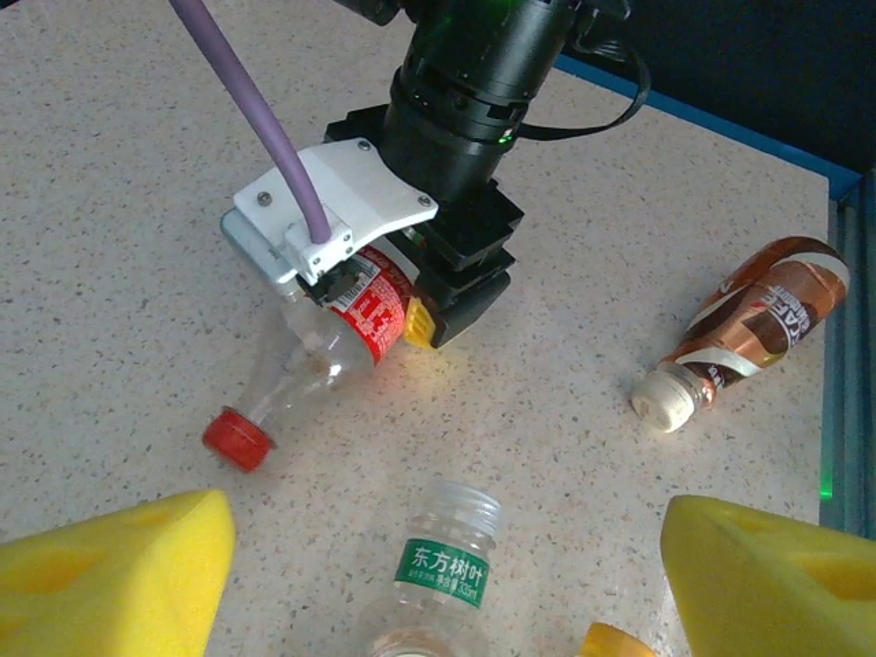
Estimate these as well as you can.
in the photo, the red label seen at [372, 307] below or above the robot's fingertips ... above
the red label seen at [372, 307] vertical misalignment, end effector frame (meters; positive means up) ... -0.04
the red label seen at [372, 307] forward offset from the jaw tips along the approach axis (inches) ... 7
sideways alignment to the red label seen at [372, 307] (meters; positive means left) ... 0.04
